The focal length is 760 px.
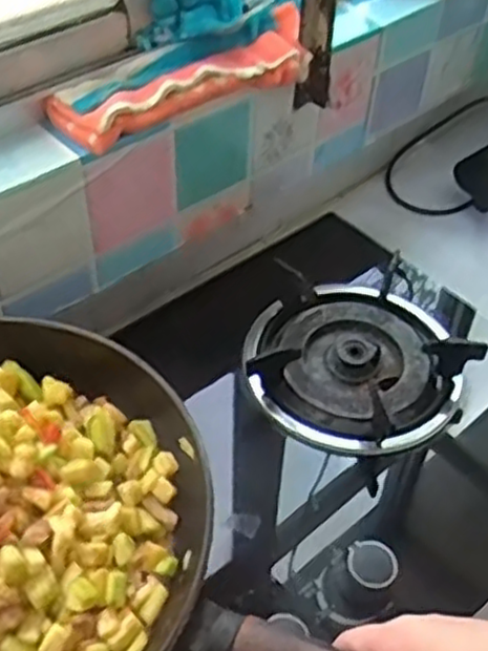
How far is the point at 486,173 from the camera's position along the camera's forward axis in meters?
1.089

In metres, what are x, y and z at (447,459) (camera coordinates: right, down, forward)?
(0.581, 0.382, 2.183)

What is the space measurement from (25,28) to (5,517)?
41.0cm

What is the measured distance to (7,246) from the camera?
0.644 meters

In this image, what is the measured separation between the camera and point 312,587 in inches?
23.76

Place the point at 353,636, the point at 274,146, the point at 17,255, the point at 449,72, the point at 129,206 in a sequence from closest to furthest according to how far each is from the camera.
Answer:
the point at 353,636 → the point at 17,255 → the point at 129,206 → the point at 274,146 → the point at 449,72

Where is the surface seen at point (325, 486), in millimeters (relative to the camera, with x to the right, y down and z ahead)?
(149, 293, 1386)

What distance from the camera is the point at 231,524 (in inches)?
61.20

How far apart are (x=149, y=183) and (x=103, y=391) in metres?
0.241

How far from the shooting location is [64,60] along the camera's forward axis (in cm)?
67.2

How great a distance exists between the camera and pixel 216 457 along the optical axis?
1531 mm

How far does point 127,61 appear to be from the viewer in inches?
26.97

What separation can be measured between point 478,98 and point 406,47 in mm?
273

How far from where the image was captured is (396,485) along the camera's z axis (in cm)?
231.3

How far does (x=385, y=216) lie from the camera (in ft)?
3.605

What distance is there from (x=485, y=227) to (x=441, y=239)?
70 mm

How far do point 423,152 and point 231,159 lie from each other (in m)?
0.489

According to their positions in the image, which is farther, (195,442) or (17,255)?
(17,255)

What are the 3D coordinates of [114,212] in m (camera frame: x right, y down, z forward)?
(-0.122, -0.106, 0.716)

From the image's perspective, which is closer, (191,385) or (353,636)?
(353,636)

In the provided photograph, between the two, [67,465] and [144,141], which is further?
[144,141]

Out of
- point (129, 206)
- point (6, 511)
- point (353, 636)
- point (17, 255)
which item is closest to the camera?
point (353, 636)

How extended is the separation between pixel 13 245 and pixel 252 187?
0.305 meters
